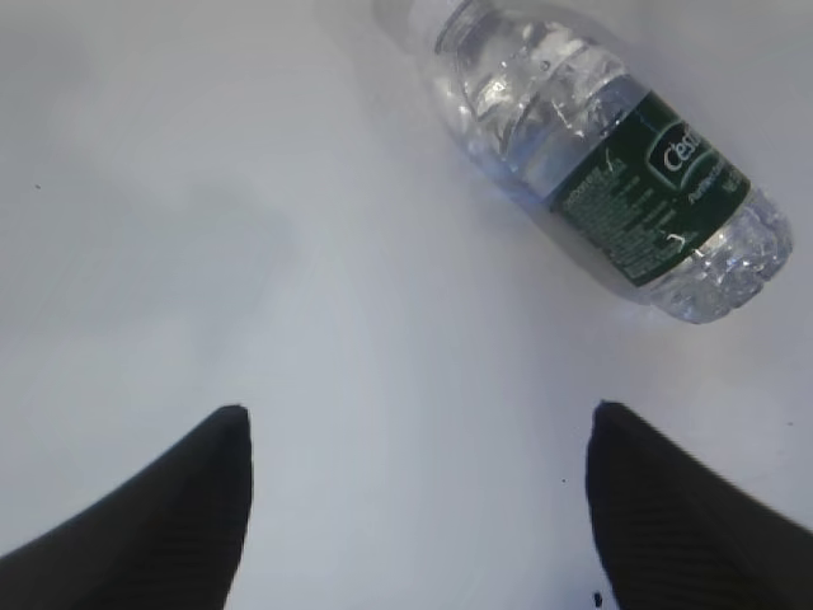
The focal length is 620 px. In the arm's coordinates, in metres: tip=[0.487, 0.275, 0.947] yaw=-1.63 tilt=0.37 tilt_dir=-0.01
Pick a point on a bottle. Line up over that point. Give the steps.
Bottle: at (610, 158)
Going straight down, the gripper lands at: (419, 355)
Offset right in the picture: about 0.070 m
Offset up in the picture: about 0.080 m
Picture right, in the arm's axes = (cos(yaw), sin(yaw)) = (cos(-1.63), sin(-1.63)) = (-0.059, -0.998)
Picture up, in the arm's axes = (-sin(yaw), cos(yaw)) = (0.998, -0.059)
Move = offset right * picture right + offset up * picture up = 0.070 * (-0.059, -0.998) + 0.080 * (0.998, -0.059) = (0.076, -0.075) m
Target = tip + move = (0.487, 0.275) + (0.076, -0.075) = (0.563, 0.200) m
Distance to move = sqrt(0.076^2 + (-0.075)^2) = 0.107 m
Lined up before the move (within 0.02 m)? 0.107 >= 0.02, so no
